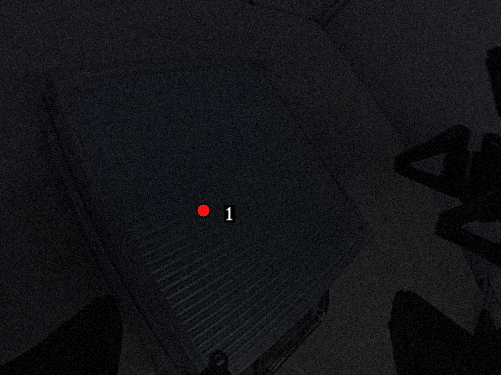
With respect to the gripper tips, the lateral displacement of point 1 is 1 in to the left.
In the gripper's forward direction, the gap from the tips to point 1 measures 4 in.
